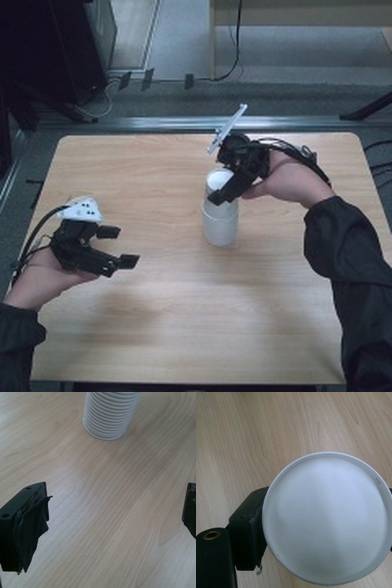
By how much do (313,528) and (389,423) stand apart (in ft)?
0.873

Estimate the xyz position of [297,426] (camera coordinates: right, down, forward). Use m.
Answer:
(0.006, -0.103, 0.284)

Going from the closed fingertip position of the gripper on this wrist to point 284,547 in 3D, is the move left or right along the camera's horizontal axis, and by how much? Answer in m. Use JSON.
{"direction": "left", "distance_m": 0.023}

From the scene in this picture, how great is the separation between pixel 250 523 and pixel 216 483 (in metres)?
0.233

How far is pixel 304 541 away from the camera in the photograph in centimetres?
7.6

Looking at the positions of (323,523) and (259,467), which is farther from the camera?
(259,467)

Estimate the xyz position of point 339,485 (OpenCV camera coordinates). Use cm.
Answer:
(2.0, -0.2, 7.7)

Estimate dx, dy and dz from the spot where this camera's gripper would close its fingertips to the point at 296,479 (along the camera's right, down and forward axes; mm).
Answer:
(-18, -11, -31)

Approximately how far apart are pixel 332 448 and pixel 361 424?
0.201 feet

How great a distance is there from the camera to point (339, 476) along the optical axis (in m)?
0.077

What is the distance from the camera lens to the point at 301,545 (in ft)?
0.247

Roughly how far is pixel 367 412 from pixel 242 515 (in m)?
0.282

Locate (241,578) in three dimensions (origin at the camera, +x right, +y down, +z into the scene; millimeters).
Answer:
(-70, 118, 243)

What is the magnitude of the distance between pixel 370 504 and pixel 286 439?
8.96 inches

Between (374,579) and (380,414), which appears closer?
(374,579)

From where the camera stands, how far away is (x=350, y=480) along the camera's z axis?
7.7 centimetres

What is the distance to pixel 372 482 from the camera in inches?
2.98

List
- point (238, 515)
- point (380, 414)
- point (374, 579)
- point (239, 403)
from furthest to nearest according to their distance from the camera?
1. point (239, 403)
2. point (380, 414)
3. point (374, 579)
4. point (238, 515)

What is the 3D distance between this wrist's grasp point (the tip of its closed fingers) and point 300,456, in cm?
17.1

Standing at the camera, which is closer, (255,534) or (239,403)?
(255,534)

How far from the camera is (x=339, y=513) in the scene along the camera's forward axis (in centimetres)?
7.6

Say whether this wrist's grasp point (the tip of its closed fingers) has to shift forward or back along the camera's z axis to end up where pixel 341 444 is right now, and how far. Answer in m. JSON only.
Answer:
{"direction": "forward", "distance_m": 0.157}

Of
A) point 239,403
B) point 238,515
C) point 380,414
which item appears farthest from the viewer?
point 239,403

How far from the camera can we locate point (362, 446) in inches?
10.36

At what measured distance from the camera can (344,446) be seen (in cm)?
26.7

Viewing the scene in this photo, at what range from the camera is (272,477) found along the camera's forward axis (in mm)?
270

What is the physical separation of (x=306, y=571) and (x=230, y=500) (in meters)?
0.221
